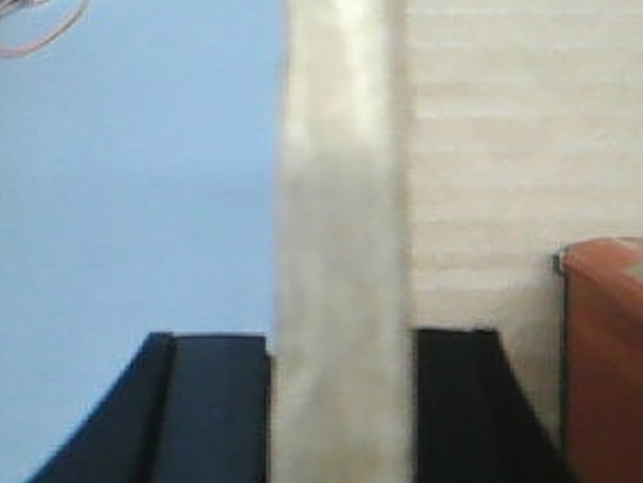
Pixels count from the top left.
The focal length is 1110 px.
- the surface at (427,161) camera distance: 26.6 cm.
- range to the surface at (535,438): 9.5 cm.
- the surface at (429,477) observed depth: 9.1 cm.
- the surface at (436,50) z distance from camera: 26.3 cm.
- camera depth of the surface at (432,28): 26.2 cm.
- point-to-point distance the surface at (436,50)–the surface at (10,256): 93.0 cm.
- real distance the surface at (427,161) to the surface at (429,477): 17.9 cm.
